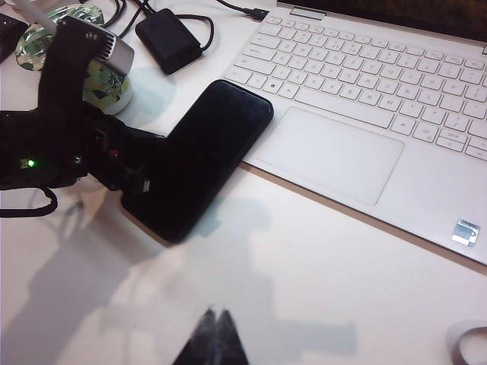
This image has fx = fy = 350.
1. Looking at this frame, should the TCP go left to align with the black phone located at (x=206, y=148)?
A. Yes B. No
A. Yes
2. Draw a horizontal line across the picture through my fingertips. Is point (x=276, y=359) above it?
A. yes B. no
B. no
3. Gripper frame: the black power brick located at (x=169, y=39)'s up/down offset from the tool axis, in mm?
9 mm up.
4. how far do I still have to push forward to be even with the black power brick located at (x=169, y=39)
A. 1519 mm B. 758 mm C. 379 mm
C. 379 mm
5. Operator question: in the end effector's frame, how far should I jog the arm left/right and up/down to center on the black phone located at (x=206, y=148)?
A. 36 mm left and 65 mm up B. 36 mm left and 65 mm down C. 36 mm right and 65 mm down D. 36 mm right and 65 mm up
B. 36 mm left and 65 mm down
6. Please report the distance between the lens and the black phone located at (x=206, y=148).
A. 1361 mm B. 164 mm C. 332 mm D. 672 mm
C. 332 mm
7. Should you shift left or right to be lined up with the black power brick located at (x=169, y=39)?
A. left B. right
A. left
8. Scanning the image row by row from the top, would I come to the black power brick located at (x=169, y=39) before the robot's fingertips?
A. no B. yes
B. yes
